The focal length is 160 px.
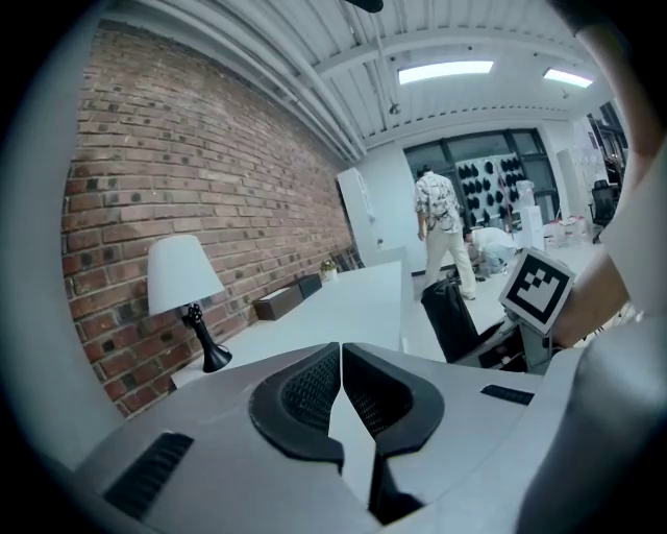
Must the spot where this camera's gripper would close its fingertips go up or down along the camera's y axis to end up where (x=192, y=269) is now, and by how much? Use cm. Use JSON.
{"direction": "up", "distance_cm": 4.7}

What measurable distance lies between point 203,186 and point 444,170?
143.65 inches

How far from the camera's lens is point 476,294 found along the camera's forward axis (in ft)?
4.887

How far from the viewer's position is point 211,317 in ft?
1.560

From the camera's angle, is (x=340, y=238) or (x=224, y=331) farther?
(x=340, y=238)

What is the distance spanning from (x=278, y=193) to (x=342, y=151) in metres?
2.025

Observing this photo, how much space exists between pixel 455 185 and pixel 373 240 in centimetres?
229.5

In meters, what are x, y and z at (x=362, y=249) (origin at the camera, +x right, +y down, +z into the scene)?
(0.324, -0.222, 2.014)

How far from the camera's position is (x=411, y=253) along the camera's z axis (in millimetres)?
2720

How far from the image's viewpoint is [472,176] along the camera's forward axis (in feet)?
7.433

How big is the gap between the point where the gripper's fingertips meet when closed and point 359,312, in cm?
42.7

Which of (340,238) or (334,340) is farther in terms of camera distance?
(340,238)

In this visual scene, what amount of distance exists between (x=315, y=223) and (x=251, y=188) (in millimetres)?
629

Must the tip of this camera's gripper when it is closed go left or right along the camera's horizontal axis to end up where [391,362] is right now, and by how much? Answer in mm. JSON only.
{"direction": "right", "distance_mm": 21}

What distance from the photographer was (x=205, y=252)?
502 millimetres

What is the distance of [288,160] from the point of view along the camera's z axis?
1.089 metres

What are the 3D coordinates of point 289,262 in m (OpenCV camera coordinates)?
(-0.291, -0.028, 0.934)

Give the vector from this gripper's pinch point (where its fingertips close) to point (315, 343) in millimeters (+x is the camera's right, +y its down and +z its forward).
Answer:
(-66, 151, 283)

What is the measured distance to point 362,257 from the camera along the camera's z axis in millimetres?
2036

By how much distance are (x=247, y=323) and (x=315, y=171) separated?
153.7 centimetres

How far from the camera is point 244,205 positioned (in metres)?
0.697

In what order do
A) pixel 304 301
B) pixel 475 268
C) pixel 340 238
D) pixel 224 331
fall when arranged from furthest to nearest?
pixel 475 268 > pixel 340 238 > pixel 304 301 > pixel 224 331

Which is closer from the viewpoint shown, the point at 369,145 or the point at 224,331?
the point at 224,331

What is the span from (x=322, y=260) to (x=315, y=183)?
31.03 inches

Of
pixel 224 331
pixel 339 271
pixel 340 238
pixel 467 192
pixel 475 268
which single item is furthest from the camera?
pixel 467 192

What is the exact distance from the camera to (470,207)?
241.8cm

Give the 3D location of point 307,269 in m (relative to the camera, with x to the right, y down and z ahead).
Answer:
(-0.205, 0.019, 1.097)
